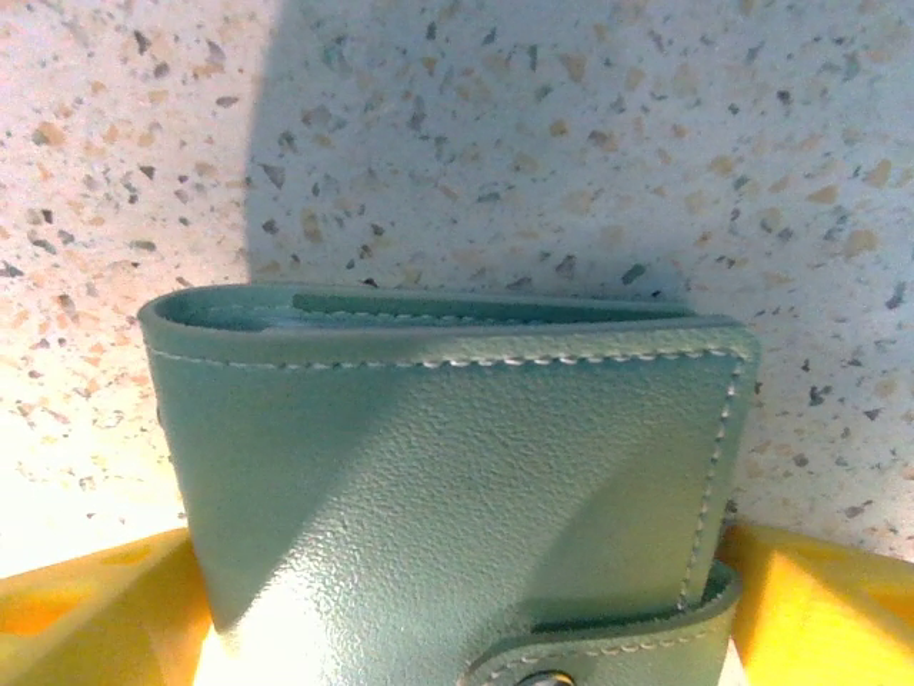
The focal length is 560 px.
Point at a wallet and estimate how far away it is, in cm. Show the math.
Position in the image: (446, 489)
Opposite edges: (179, 479), (725, 499)
Size in pixels = sqrt((725 - 179)^2 + (499 - 479)^2) = 546 px
Real size: about 6.4 cm
Distance = focal length * real size / size in pixels = 560 * 6.4 / 546 = 6.6 cm
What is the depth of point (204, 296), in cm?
6.5
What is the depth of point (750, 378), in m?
0.060
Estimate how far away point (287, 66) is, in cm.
6.9
